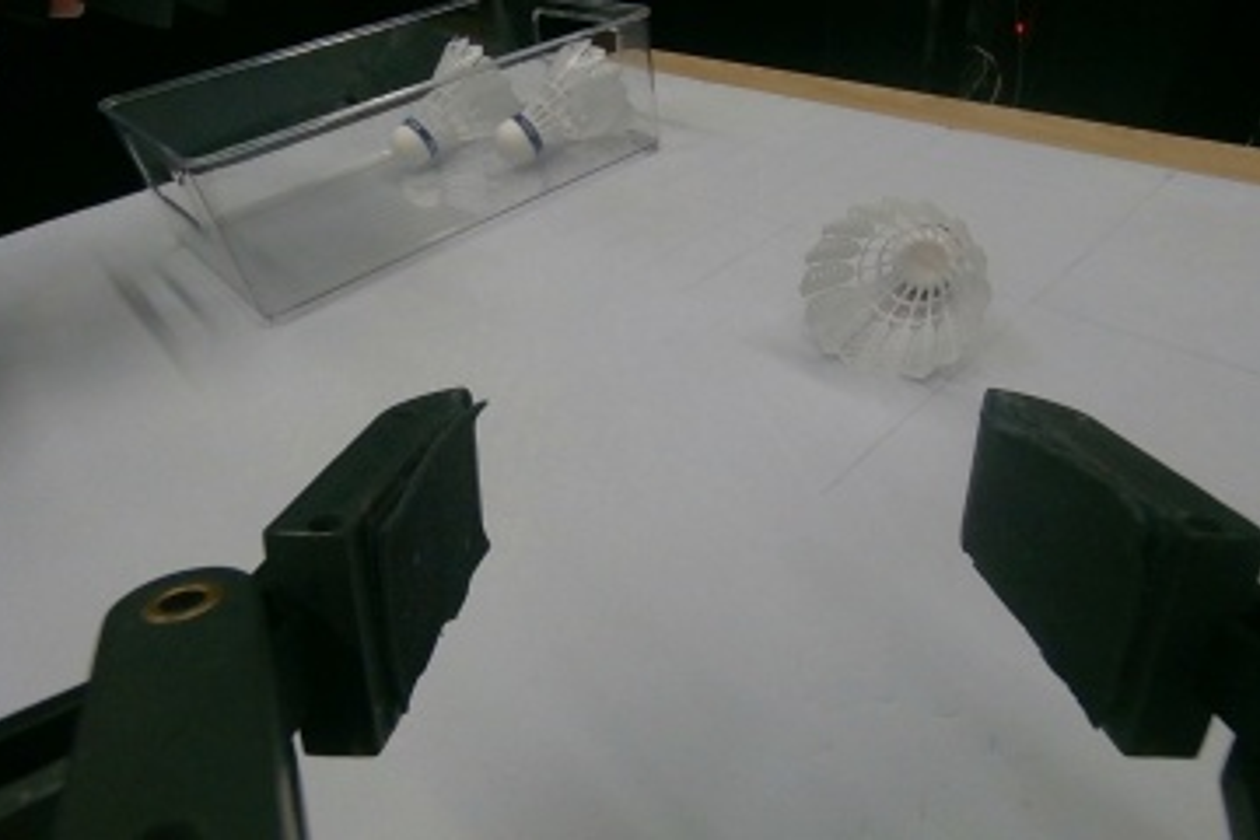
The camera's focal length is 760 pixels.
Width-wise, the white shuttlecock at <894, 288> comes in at 6.1 cm.
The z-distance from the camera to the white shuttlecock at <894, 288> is 25.9 cm.
